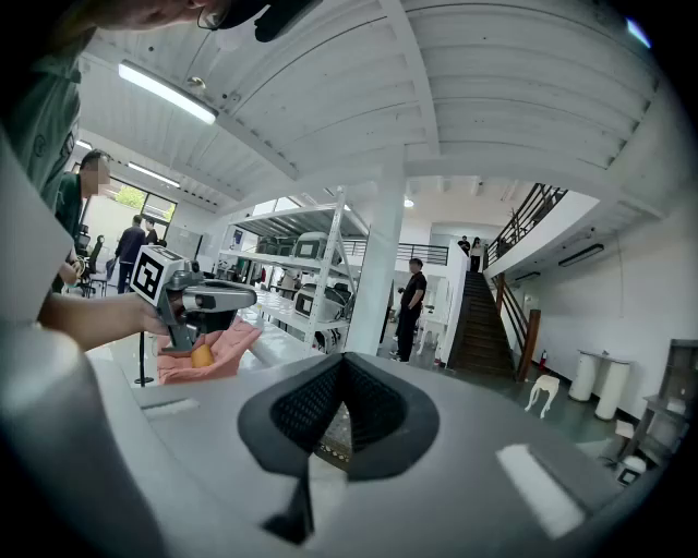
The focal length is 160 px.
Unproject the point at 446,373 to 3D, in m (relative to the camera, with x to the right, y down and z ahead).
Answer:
(1.612, 1.593, 2.240)

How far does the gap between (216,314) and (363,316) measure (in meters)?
1.172

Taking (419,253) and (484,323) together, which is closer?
(484,323)

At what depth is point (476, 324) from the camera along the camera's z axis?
10.251ft

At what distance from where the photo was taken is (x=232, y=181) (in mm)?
2643

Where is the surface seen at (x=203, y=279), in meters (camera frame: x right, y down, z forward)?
(-0.260, 0.006, 0.242)

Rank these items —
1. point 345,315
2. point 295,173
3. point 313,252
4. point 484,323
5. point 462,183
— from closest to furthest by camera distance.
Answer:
point 313,252 < point 345,315 < point 295,173 < point 484,323 < point 462,183

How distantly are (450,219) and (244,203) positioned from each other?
23.677ft

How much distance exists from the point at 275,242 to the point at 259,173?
1696mm

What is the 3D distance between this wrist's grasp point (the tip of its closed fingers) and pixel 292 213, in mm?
1402

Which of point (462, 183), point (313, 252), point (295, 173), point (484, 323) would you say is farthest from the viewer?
point (462, 183)

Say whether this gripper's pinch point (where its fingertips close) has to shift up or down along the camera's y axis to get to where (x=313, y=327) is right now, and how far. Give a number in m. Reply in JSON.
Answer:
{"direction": "down", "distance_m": 0.267}

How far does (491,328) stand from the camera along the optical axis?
9.618ft

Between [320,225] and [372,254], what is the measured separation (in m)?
0.557

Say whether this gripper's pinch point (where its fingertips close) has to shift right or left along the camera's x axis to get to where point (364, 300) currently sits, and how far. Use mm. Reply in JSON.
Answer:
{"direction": "right", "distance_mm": 144}

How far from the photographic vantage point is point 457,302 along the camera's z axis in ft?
8.551

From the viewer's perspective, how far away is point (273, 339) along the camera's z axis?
163.0 cm

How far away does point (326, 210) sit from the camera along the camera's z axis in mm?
1131

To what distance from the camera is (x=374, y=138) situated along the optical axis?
4.657ft

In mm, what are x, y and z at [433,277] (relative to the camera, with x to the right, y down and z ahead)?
(3349, 49, 6051)

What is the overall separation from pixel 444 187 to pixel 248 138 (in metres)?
7.073

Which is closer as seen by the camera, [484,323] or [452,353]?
[452,353]

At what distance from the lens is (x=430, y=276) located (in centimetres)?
610.3

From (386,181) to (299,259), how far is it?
3.594 feet

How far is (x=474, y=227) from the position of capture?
574.0 centimetres

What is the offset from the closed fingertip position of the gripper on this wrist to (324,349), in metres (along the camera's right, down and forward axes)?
(-0.277, 0.828, 1.771)

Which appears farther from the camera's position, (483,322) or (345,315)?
(483,322)
